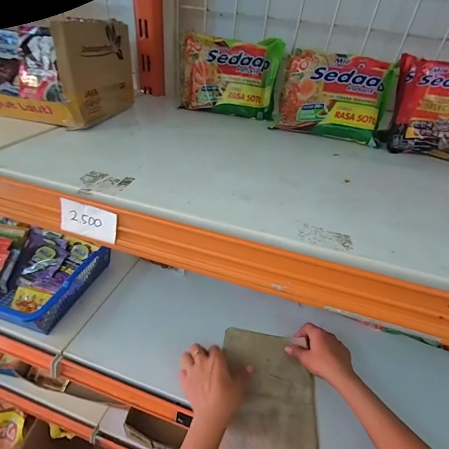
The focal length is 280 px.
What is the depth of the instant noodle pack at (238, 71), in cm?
44.1
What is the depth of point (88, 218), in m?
0.23
